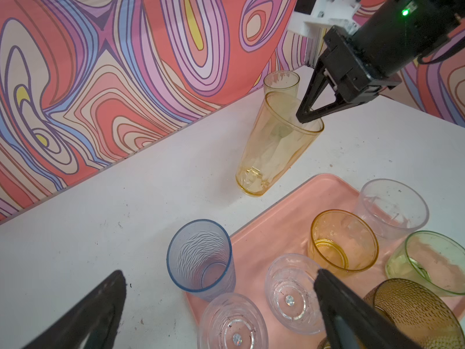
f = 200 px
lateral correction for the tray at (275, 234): Right
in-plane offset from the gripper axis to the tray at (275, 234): Right by 10.8 cm, down by 18.6 cm
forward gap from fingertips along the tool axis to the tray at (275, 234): 22.4 cm
